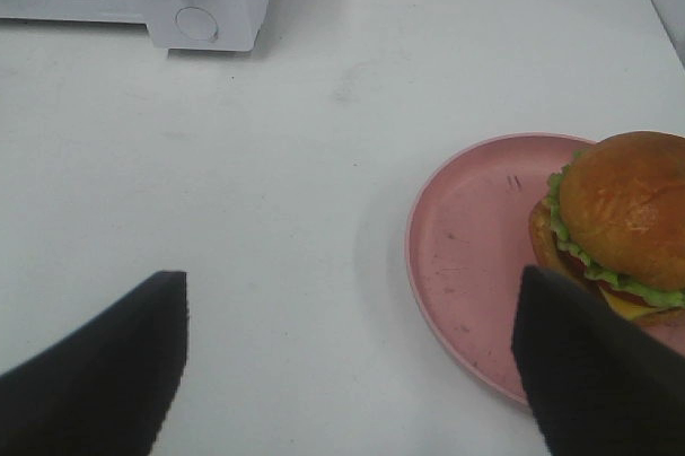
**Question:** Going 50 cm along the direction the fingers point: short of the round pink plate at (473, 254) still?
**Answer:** No

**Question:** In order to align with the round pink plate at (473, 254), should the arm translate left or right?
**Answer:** Right

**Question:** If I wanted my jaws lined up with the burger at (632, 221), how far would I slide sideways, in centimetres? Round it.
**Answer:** Right: 16 cm

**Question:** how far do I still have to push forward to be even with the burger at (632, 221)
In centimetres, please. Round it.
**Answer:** Approx. 17 cm

